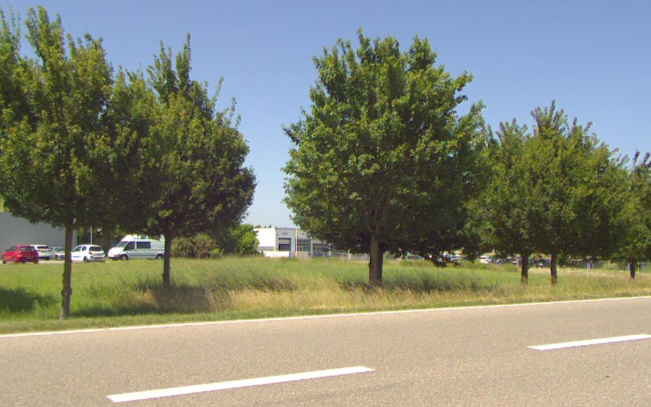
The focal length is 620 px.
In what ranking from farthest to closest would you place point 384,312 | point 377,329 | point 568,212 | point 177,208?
point 568,212 > point 177,208 > point 384,312 > point 377,329

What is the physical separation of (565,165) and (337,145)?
1083 centimetres

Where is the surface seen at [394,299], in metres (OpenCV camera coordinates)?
(1.43, 1.99, 13.51)

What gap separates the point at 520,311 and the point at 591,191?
548 inches

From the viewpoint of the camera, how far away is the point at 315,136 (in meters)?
19.3

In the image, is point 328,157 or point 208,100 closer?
point 328,157

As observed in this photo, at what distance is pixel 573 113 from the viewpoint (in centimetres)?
2720

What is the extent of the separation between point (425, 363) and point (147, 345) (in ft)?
11.0

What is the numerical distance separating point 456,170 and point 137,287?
11.1 meters

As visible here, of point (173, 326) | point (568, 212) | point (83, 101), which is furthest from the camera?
point (568, 212)

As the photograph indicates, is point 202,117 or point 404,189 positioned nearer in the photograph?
point 404,189

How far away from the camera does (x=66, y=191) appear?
41.4ft

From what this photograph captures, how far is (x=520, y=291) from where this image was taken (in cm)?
1644

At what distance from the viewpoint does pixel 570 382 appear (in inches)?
265

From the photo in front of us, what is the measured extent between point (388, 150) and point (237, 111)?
5.50 metres

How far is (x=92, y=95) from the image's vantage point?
13.2 meters

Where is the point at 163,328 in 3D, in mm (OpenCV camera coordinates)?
(-2374, 1740, 8730)

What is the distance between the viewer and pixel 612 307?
14043 mm

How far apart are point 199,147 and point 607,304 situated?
1192cm

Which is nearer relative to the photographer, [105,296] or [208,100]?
[105,296]

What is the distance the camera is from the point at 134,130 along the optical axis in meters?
13.7

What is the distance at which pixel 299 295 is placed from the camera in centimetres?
1484

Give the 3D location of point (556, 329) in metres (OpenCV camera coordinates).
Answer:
(3.63, 1.94, 10.47)
